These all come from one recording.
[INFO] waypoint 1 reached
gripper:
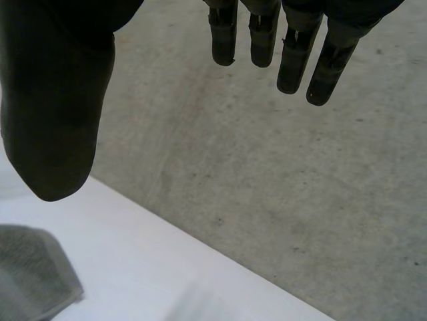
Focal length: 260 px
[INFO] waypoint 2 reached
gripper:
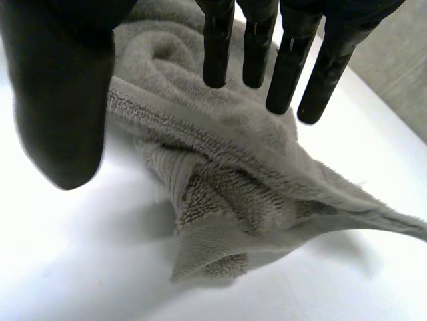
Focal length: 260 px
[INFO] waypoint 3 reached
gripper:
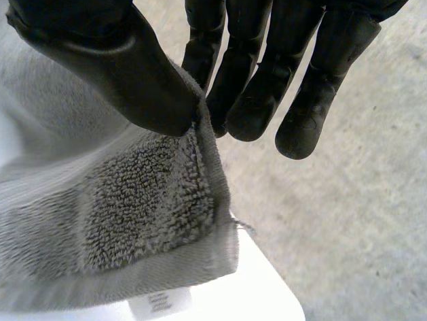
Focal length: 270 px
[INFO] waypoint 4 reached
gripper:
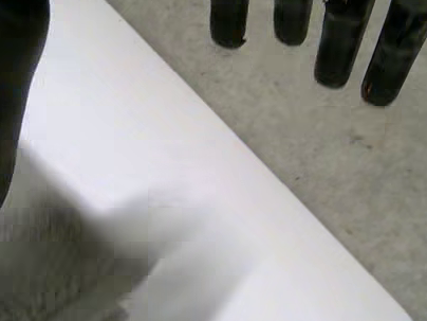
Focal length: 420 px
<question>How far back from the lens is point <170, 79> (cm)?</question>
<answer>55.4</answer>
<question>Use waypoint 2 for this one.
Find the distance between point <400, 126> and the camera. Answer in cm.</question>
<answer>56.1</answer>
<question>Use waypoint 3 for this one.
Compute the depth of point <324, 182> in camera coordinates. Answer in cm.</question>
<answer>65.3</answer>
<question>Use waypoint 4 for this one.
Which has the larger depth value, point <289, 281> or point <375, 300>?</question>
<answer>point <375, 300></answer>
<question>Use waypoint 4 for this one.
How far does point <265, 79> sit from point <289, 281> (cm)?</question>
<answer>27.7</answer>
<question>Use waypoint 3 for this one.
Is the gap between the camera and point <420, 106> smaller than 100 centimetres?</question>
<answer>Yep.</answer>
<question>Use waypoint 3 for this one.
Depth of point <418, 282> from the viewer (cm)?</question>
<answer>58.9</answer>
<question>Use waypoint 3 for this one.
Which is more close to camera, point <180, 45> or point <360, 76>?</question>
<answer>point <360, 76></answer>
